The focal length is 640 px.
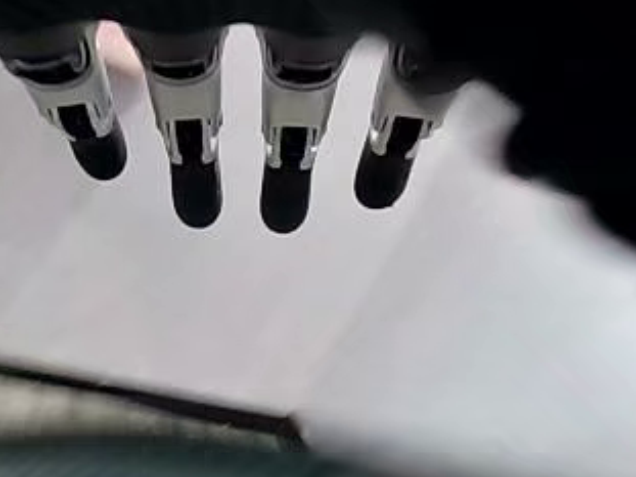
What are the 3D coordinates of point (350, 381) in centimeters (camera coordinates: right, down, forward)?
(6.0, 26.7, 117.7)

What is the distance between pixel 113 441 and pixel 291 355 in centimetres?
99.1

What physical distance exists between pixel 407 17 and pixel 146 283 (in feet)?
3.179

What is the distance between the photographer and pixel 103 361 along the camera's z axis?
100.0cm

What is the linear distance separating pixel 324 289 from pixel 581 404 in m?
0.437

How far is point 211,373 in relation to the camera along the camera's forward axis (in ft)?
3.554

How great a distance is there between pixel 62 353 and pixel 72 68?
0.930 metres

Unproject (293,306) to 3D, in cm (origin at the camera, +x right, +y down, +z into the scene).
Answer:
(-4.3, 11.7, 109.8)

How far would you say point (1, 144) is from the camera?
84.1cm

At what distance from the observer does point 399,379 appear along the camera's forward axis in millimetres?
1091

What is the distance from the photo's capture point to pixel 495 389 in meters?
0.949

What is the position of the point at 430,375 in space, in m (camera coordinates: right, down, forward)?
(0.181, 0.225, 1.047)

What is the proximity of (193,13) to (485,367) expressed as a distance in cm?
97.9

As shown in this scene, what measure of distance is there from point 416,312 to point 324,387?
225mm

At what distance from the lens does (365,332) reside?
117.3cm

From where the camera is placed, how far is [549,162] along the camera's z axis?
6.9 centimetres

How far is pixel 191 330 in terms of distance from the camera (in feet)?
3.411

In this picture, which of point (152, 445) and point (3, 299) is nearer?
point (152, 445)

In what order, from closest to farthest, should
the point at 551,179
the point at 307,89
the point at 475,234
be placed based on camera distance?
the point at 551,179 < the point at 307,89 < the point at 475,234

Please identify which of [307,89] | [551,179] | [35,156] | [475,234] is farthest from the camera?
[475,234]

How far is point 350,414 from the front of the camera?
114.4cm

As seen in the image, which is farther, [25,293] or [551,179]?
[25,293]

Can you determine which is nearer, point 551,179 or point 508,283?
point 551,179
